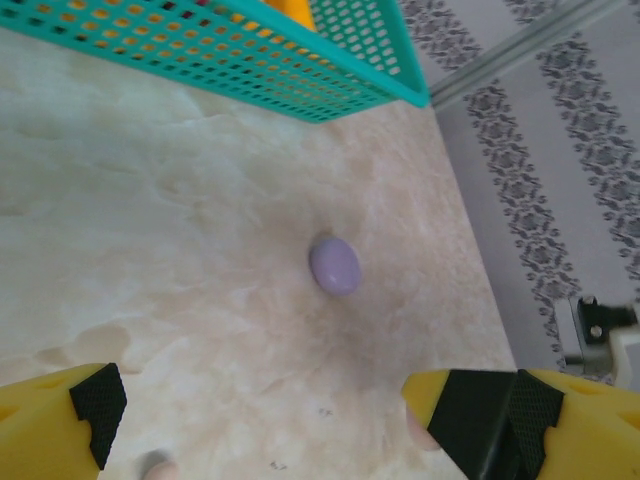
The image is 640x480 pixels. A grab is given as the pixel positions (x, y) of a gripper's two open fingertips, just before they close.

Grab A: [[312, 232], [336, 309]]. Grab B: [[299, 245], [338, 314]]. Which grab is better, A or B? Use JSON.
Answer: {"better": "A", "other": "slips"}

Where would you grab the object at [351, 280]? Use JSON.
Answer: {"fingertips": [[315, 230], [344, 308]]}

